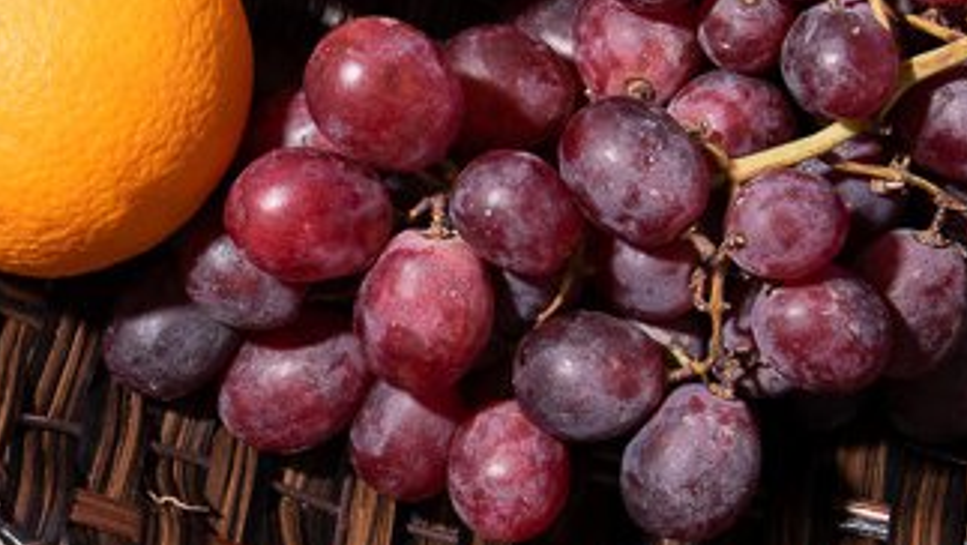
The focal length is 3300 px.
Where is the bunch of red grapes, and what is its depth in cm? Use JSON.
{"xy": [714, 112], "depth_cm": 51.8}
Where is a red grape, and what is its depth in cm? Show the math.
Position in the image: (309, 214)
Edges: (229, 199), (390, 229)
Apparent size = √((390 - 229)² + (229 - 199)²) = 164 px
True size ≈ 2.6 cm
Distance from the camera = focal length × true size / apparent size = 3300 × 2.6 / 164 = 52.3 cm
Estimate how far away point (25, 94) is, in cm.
50.4
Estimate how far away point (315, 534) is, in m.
0.57
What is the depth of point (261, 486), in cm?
57.1
